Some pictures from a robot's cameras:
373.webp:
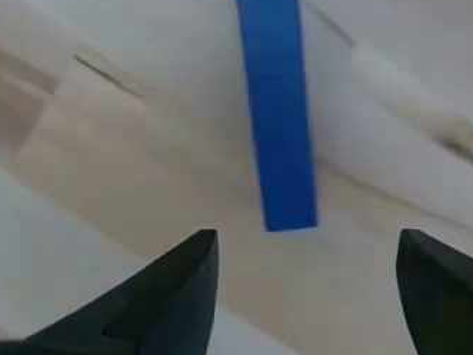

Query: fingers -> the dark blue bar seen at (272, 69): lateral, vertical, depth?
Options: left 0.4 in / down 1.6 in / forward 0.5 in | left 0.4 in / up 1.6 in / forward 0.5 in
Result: left 0.4 in / up 1.6 in / forward 0.5 in
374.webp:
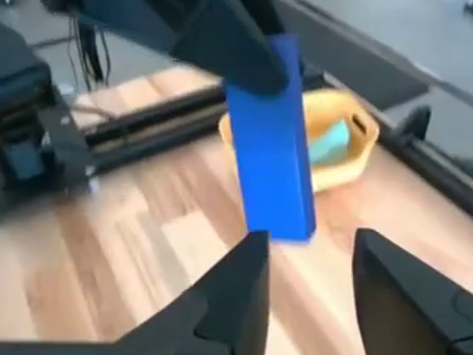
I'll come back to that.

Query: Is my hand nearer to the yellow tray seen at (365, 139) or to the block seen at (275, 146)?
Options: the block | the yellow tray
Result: the block
